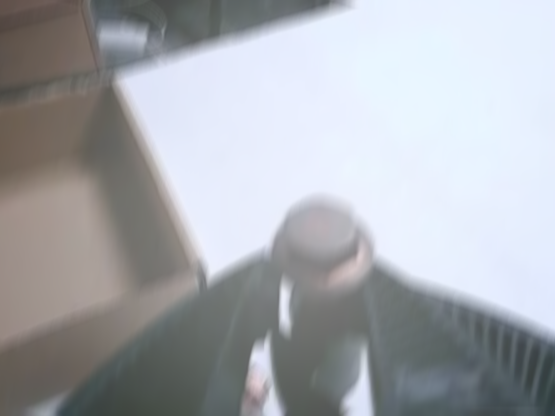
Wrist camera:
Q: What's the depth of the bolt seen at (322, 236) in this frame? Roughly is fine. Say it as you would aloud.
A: Twelve centimetres
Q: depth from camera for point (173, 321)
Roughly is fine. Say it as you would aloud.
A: Eleven centimetres
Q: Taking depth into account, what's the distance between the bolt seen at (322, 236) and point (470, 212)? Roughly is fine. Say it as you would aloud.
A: Twenty-four centimetres
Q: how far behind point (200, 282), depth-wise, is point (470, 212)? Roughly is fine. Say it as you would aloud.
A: Nine centimetres
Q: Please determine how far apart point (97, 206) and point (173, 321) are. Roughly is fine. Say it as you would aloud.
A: Twenty-four centimetres
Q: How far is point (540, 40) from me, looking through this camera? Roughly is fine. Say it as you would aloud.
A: Forty-six centimetres
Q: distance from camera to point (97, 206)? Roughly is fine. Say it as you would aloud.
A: Thirty-three centimetres
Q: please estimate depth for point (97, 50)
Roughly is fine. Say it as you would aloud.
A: One hundred seventeen centimetres
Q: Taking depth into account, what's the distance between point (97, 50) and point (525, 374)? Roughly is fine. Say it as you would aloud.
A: One hundred twenty centimetres
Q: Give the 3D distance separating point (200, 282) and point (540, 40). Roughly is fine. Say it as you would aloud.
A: Thirty-eight centimetres
